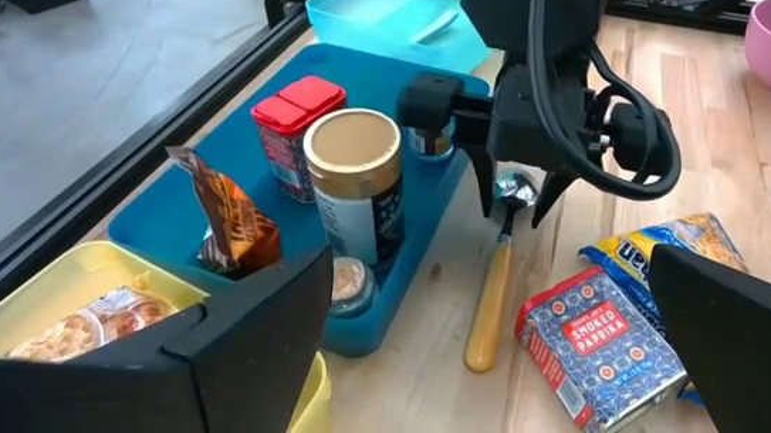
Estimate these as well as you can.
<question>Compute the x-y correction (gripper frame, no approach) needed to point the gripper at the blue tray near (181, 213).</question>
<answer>8.4 in left and 3.3 in down</answer>
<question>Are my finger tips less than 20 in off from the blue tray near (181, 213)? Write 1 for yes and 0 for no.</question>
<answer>1</answer>
